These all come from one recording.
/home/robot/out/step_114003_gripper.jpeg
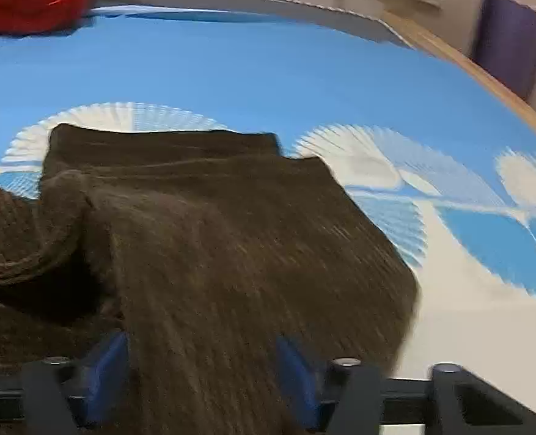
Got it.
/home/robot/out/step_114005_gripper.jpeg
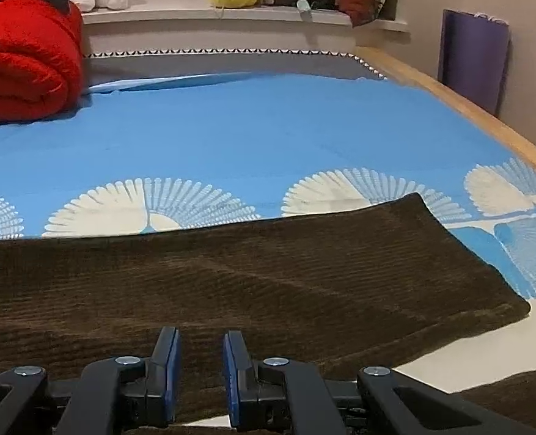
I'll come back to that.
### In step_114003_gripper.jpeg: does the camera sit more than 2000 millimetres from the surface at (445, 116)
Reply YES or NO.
NO

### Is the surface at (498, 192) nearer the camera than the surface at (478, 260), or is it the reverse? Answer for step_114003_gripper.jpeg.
The surface at (478, 260)

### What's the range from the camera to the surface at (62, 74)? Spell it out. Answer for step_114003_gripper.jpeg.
Five hundred ninety-three millimetres

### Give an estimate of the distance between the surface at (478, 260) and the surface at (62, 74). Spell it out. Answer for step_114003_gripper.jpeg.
Five hundred eighty-seven millimetres

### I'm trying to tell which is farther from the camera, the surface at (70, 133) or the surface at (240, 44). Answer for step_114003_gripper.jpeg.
The surface at (240, 44)

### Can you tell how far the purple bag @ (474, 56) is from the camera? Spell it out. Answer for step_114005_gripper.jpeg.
One thousand two hundred six millimetres

